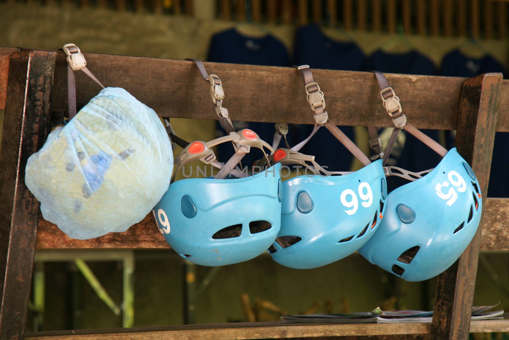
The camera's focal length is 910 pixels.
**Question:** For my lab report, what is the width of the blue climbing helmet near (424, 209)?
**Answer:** Around 0.7 feet.

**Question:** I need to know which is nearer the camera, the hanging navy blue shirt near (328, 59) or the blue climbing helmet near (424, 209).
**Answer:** The blue climbing helmet.

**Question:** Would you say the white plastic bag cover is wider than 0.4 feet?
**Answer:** Yep.

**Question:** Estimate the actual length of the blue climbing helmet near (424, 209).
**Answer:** Around 1.5 feet.

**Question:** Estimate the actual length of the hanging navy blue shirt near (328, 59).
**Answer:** Around 2.1 feet.

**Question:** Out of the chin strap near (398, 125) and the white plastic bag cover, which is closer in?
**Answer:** The white plastic bag cover.

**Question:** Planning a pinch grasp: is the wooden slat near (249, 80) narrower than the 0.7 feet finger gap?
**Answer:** Yep.

